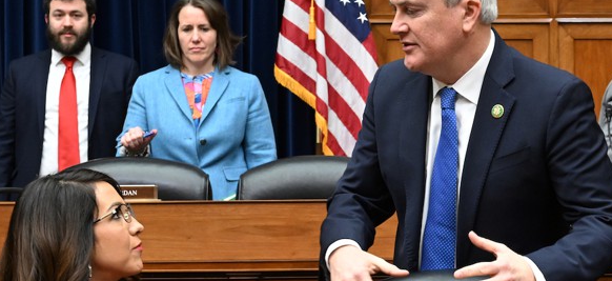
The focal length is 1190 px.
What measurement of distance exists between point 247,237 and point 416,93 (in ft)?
4.51

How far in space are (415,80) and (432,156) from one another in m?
0.18

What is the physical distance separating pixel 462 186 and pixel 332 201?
31 centimetres

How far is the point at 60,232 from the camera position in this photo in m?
2.47

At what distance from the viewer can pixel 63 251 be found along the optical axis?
8.03 ft

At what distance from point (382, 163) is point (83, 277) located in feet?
2.21

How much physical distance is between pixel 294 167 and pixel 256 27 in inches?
92.7

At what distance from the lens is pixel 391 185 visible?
2555 millimetres

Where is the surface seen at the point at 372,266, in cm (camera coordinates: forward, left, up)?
(224, -13, -24)

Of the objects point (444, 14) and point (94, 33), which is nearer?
point (444, 14)

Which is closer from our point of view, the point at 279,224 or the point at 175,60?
the point at 279,224

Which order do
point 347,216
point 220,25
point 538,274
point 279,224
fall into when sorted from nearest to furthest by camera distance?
1. point 538,274
2. point 347,216
3. point 279,224
4. point 220,25

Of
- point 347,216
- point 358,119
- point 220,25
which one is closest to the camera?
point 347,216

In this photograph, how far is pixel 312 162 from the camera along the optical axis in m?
4.42

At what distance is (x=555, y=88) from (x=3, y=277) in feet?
3.91

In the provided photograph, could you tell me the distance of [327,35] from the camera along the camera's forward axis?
6368mm

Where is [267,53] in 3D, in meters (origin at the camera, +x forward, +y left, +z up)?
(6.64, 0.21, 0.49)

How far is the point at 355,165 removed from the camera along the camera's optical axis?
104 inches

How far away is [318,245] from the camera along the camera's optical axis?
3.79 meters

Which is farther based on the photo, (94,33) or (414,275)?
(94,33)

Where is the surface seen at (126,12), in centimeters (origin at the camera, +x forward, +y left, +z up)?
(662, 100, 71)

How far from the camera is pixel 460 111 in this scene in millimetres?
2516

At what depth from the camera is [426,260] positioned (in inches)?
99.2
